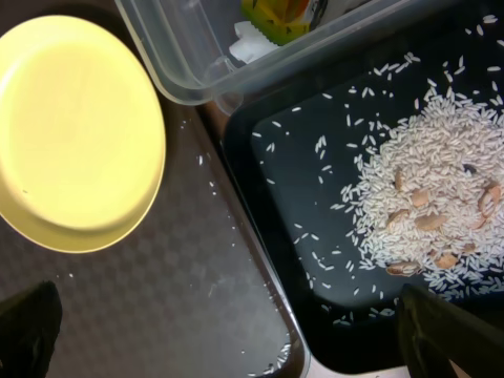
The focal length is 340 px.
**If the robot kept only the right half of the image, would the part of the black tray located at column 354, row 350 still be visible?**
yes

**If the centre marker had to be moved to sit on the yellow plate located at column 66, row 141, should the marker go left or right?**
left

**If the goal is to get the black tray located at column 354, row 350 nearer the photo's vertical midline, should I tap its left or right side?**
right

